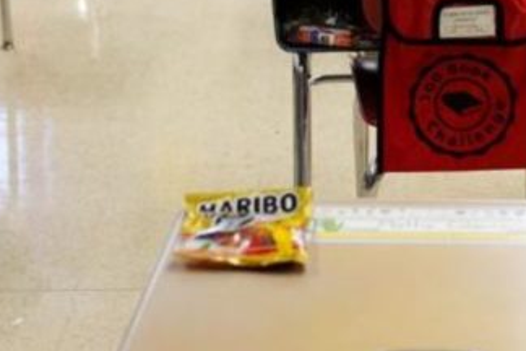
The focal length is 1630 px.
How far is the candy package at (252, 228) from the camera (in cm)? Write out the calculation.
Edge pixels: (179, 228), (309, 228)
Real span ≈ 16.7 cm
Span in pixels = 309 − 179 = 130 px
Distance from the camera = focal length × real span / span in pixels = 1630 × 16.7 / 130 = 209.4 cm
